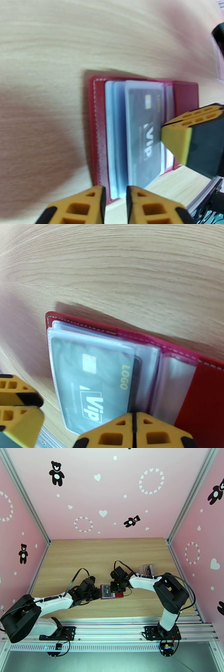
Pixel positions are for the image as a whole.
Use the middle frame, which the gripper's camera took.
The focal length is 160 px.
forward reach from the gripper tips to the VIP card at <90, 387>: 1.1 cm.
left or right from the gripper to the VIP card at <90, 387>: Left.
